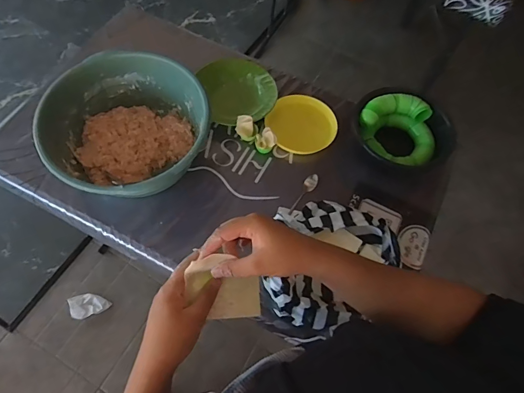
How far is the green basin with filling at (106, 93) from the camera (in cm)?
79.6
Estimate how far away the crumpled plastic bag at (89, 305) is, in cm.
137.6
